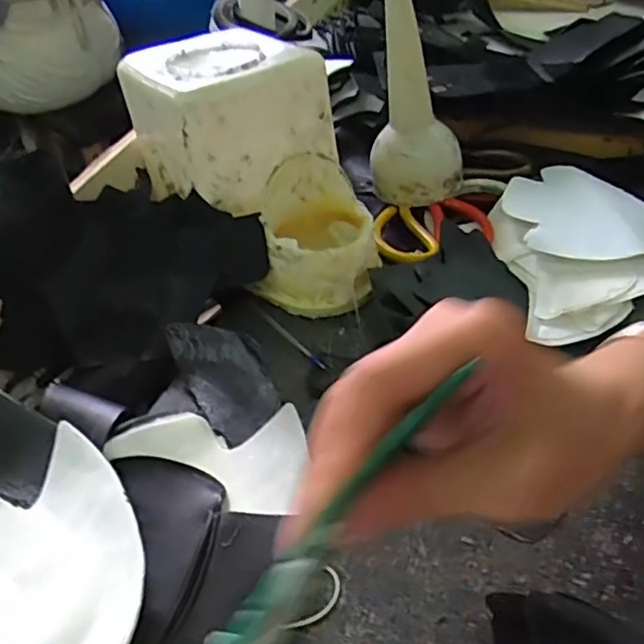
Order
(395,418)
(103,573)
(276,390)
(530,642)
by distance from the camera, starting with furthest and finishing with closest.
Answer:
(276,390), (103,573), (530,642), (395,418)

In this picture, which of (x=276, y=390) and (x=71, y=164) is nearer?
(x=276, y=390)

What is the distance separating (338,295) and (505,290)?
13.6 centimetres

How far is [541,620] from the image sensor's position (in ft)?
0.979

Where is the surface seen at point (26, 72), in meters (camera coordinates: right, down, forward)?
(-0.680, -0.575, 1.428)

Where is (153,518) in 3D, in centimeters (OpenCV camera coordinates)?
(-9.6, 11.2, 36.3)

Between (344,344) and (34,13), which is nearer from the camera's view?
(344,344)

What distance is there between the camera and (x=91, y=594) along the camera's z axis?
1.080 ft

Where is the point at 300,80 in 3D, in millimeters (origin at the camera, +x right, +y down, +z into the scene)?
(-17, -196, 495)

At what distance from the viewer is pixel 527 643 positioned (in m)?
0.290

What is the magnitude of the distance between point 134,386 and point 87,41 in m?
1.304

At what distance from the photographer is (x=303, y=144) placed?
1.710 feet

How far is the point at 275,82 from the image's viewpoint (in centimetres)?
48.5

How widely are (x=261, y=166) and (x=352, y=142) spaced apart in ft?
0.843

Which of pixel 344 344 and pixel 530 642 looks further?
pixel 344 344

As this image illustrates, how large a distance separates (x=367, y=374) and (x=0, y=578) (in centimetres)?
27.9

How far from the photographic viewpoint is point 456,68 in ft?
2.145

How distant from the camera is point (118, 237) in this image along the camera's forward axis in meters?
0.493

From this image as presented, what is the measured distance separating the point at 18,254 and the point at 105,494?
22.8cm

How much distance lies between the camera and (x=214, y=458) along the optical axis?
15.83 inches

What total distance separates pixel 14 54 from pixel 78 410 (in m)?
1.289

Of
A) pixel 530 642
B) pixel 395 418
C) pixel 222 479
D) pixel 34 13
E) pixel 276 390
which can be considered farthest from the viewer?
pixel 34 13

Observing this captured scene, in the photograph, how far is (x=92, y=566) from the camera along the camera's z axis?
1.110ft
